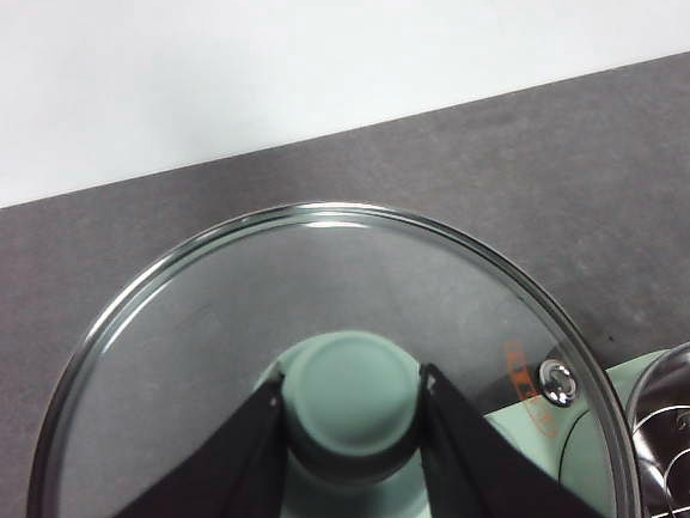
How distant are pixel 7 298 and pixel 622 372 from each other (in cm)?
45.8

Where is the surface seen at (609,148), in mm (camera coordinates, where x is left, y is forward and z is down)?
(-279, 571, -116)

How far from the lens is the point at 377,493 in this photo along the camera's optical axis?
114mm

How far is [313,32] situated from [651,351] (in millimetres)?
387

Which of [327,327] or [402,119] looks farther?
[402,119]

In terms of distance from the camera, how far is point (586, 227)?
0.515 meters

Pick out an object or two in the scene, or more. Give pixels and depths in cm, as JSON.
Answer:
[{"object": "lid", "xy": [200, 352], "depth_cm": 16.8}]

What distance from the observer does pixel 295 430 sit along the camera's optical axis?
0.346 ft

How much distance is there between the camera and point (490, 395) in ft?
0.543

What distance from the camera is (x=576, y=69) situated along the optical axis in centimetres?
62.2

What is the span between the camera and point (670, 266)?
0.499 meters

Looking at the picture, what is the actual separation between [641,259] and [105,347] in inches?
19.17

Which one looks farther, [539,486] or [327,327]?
[327,327]

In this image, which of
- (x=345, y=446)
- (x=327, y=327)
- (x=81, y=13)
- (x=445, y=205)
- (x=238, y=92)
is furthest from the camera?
(x=445, y=205)

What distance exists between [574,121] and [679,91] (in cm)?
15.0

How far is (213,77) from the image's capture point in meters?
0.451

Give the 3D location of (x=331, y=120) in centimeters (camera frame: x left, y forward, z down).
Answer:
(1.3, 54.4, -13.9)

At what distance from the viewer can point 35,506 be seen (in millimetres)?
135
